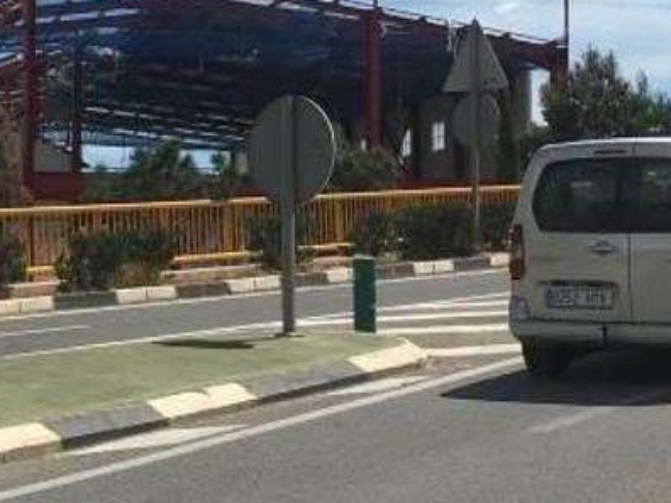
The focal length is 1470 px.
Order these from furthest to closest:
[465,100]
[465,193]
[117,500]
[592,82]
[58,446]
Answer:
1. [592,82]
2. [465,193]
3. [465,100]
4. [58,446]
5. [117,500]

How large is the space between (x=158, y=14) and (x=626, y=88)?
1587 cm

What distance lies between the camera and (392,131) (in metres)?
74.1

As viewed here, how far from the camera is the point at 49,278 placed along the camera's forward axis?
20833mm

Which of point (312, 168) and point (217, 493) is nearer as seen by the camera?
point (217, 493)

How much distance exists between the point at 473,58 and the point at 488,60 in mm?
238

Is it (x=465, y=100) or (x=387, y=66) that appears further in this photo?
(x=387, y=66)

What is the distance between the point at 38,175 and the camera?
55.3 metres

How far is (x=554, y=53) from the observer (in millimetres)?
56954

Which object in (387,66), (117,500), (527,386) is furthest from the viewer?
(387,66)

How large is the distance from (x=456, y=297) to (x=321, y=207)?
629 centimetres

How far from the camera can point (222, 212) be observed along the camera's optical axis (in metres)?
23.0

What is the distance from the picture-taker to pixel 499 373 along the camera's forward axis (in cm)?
1189

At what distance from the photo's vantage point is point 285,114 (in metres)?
13.0

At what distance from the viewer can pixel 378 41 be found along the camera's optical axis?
2039 inches

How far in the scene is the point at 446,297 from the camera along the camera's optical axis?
18617mm

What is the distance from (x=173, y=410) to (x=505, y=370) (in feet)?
10.6

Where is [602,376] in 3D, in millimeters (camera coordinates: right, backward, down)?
(2105, -11557, 990)

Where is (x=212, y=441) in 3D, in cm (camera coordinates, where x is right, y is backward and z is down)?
(-75, -918, 116)

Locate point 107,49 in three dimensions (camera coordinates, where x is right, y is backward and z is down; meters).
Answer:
(-8.54, -55.57, -7.57)

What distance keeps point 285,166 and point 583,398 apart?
149 inches

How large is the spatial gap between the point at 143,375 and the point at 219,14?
37555 mm
